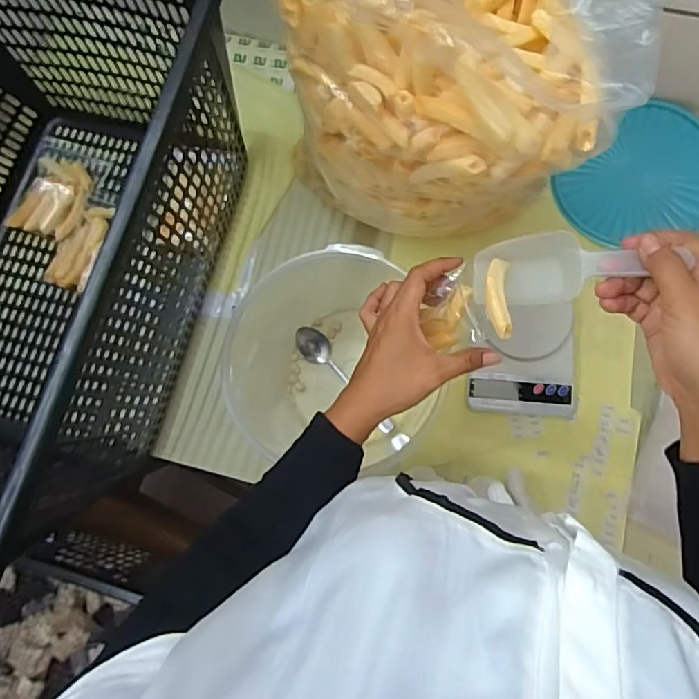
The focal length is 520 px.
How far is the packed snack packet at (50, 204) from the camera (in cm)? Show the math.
Edge pixels: (76, 162), (35, 235)
Physical span ~ 11.5 cm
Span in pixels = sqrt((76 - 35)**2 + (235 - 162)**2) = 84 px
Distance = focal length * physical span / span in pixels = 520 * 11.5 / 84 = 71.2 cm
